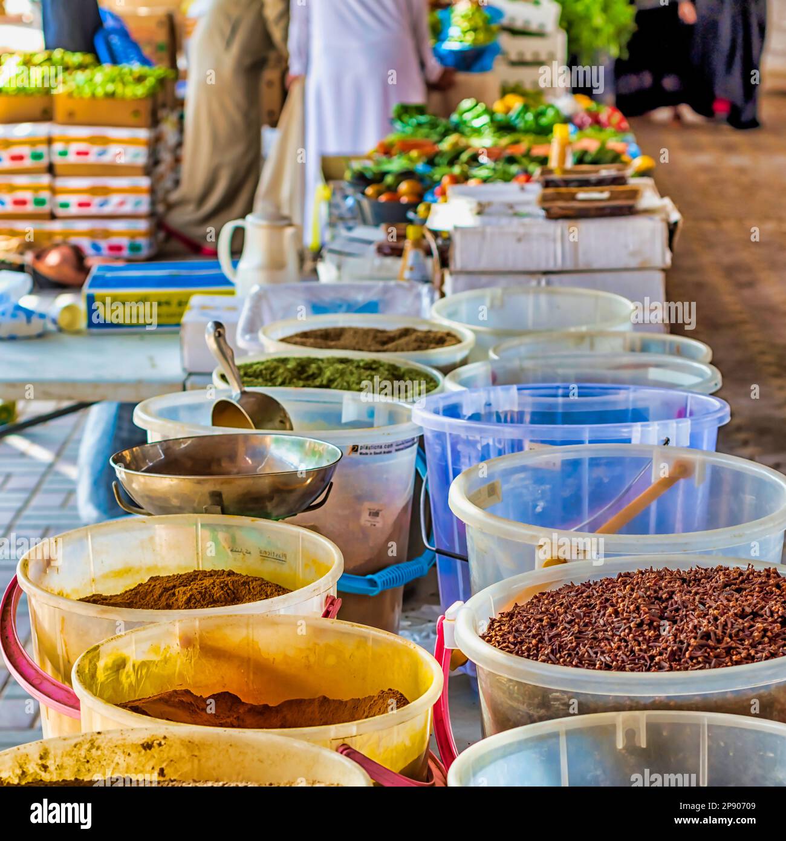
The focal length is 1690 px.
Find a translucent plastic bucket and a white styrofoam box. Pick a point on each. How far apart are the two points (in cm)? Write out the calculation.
Translucent plastic bucket: at (271, 677), depth ~ 144.8 cm
White styrofoam box: at (562, 244), depth ~ 263.7 cm
Offset in the image plane ~ 61.8 cm
Depth offset = 263.7 - 144.8 = 118.9 cm
Distance = sqrt(offset in the image plane**2 + depth offset**2) = sqrt(61.8**2 + 118.9**2) = 134.0 cm
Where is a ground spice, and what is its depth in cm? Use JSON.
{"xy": [263, 714], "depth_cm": 142.1}
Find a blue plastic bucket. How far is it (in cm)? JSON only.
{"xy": [539, 427], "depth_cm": 179.8}
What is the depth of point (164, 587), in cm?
155.9
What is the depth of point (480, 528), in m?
1.60
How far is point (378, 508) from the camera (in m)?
1.92
